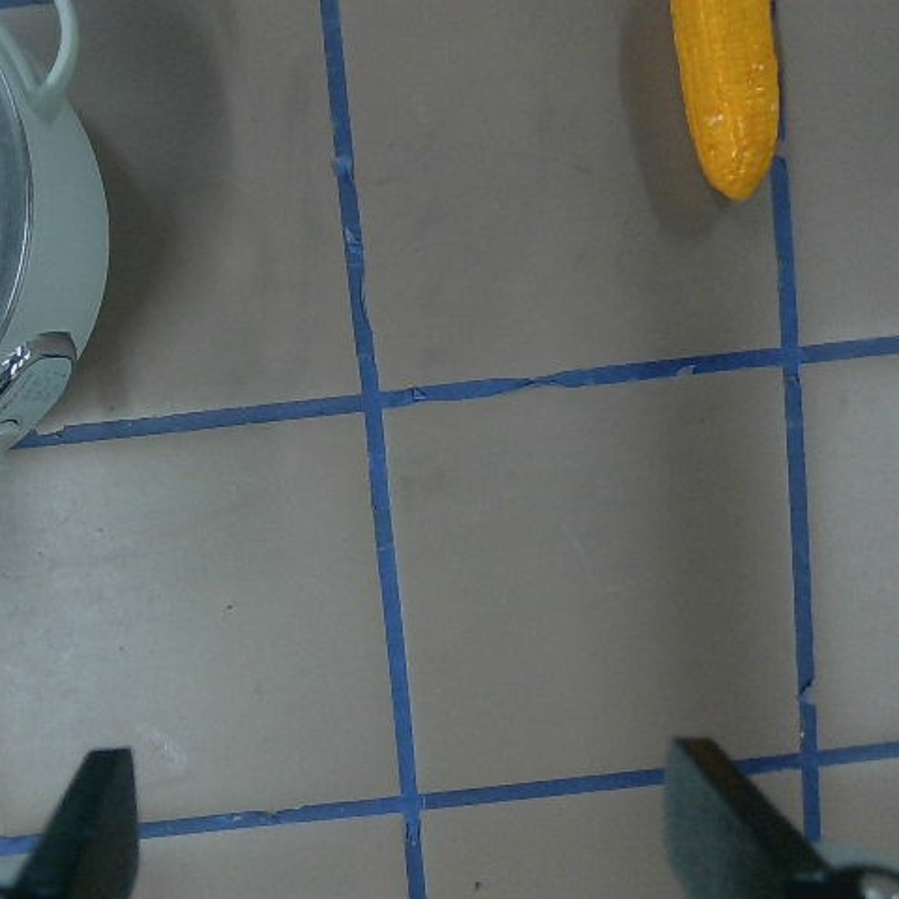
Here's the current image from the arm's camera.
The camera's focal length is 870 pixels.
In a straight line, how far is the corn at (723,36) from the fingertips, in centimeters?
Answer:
approx. 42.2 cm
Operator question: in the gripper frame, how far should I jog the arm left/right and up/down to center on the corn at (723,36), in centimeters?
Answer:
18.4 cm right, 23.9 cm up
